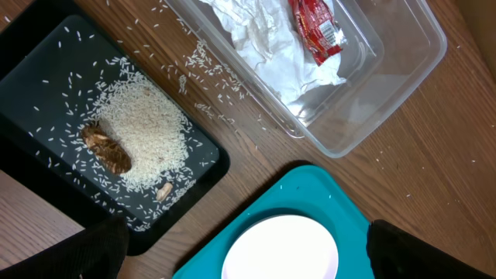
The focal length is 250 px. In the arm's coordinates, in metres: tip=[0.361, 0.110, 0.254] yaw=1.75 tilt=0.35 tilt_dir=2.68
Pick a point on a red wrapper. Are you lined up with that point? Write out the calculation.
Red wrapper: pixel (319, 30)
Going straight down, the gripper lands at: (208, 133)
Error right in the image: about 0.138 m
Error up in the image: about 0.132 m
Image right, in the arm's axes = (cos(yaw), sin(yaw)) = (cos(1.75), sin(1.75)) = (-0.178, 0.984)
Image up, in the arm's axes = (-sin(yaw), cos(yaw)) = (-0.984, -0.178)
Move = error right * image right + error up * image up = 0.138 * (-0.178, 0.984) + 0.132 * (-0.984, -0.178) = (-0.154, 0.112) m
New position = tip + move = (0.361, 0.110) + (-0.154, 0.112) = (0.207, 0.222) m
Distance to move = sqrt((-0.154)^2 + 0.112^2) = 0.190 m
Lined up (within 0.02 m)? 0.190 >= 0.02, so no
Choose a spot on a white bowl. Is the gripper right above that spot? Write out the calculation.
White bowl: pixel (284, 249)
Going straight down, the gripper lands at: (208, 133)
Error right in the image: about 0.115 m
Error up in the image: about -0.185 m
Image right, in the arm's axes = (cos(yaw), sin(yaw)) = (cos(1.75), sin(1.75)) = (-0.178, 0.984)
Image up, in the arm's axes = (-sin(yaw), cos(yaw)) = (-0.984, -0.178)
Move = error right * image right + error up * image up = 0.115 * (-0.178, 0.984) + (-0.185) * (-0.984, -0.178) = (0.162, 0.146) m
New position = tip + move = (0.361, 0.110) + (0.162, 0.146) = (0.523, 0.256) m
Distance to move = sqrt(0.162^2 + 0.146^2) = 0.218 m
Lined up (within 0.02 m)? 0.218 >= 0.02, so no
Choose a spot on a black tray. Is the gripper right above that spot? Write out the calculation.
Black tray: pixel (39, 61)
Going straight down, the gripper lands at: (208, 133)
Error right in the image: about -0.189 m
Error up in the image: about 0.085 m
Image right, in the arm's axes = (cos(yaw), sin(yaw)) = (cos(1.75), sin(1.75)) = (-0.178, 0.984)
Image up, in the arm's axes = (-sin(yaw), cos(yaw)) = (-0.984, -0.178)
Move = error right * image right + error up * image up = -0.189 * (-0.178, 0.984) + 0.085 * (-0.984, -0.178) = (-0.050, -0.201) m
New position = tip + move = (0.361, 0.110) + (-0.050, -0.201) = (0.311, -0.091) m
Distance to move = sqrt((-0.050)^2 + (-0.201)^2) = 0.207 m
Lined up (within 0.02 m)? 0.207 >= 0.02, so no
